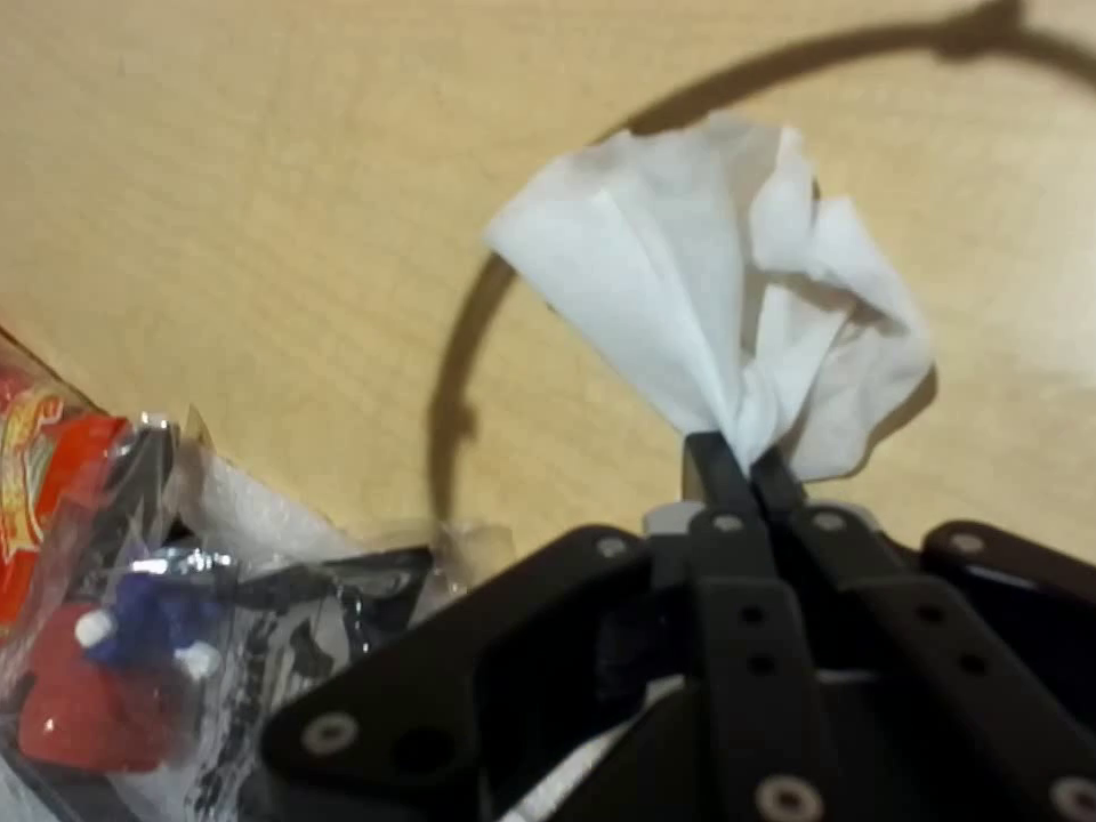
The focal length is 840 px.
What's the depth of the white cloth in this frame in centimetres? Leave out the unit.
15
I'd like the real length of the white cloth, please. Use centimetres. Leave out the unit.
8
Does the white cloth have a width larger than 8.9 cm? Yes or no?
No
